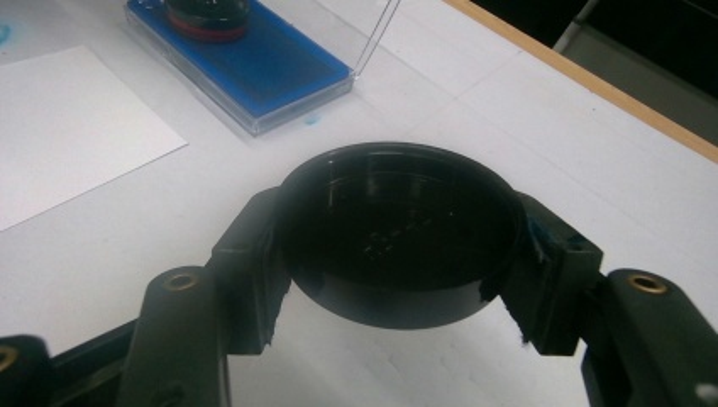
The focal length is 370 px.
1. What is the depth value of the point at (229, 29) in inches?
9.3 inches
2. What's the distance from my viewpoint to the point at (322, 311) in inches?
6.4 inches
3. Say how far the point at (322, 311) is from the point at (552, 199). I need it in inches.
6.9 inches
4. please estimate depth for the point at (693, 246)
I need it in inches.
9.8 inches
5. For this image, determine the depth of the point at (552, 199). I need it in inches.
9.7 inches
